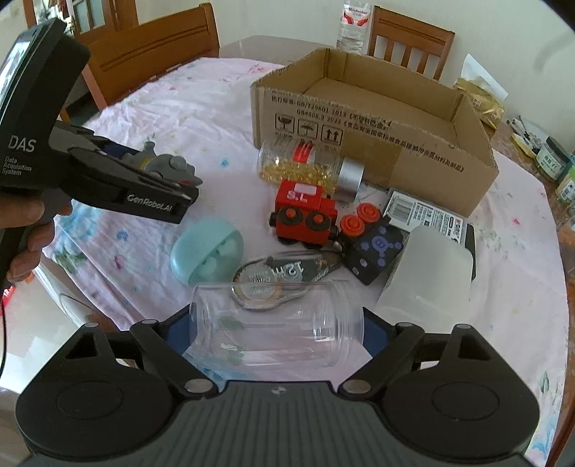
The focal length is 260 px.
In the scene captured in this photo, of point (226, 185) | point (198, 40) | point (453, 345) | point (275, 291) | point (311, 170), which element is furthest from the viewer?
point (198, 40)

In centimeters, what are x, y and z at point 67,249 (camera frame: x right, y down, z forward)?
(-21.0, 0.3, 20.5)

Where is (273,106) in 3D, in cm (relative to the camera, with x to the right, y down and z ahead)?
(-0.5, -13.5, 23.4)

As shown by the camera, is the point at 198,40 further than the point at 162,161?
Yes

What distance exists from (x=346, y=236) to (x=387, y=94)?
13.25 inches

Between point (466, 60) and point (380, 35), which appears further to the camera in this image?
point (380, 35)

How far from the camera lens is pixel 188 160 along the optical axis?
0.278m

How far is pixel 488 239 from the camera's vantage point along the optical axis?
0.231 metres

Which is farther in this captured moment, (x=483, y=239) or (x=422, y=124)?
(x=422, y=124)

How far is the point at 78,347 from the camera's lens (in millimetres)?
65

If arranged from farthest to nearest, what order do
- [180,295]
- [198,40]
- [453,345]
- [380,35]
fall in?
[380,35], [198,40], [180,295], [453,345]

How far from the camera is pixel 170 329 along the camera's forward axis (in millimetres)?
99

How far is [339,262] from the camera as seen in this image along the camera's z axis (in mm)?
204

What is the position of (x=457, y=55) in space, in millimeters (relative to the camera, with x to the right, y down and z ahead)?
(848, -903, 801)

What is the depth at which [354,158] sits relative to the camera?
0.798 feet

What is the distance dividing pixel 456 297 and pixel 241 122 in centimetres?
30.8

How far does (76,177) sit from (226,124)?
0.246 m

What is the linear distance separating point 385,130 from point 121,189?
0.681 feet

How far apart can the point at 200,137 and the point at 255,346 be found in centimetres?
27.3

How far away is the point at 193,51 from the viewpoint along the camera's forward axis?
0.540 m

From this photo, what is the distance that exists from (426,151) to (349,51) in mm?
427

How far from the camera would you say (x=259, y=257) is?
211 mm

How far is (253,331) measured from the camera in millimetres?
111
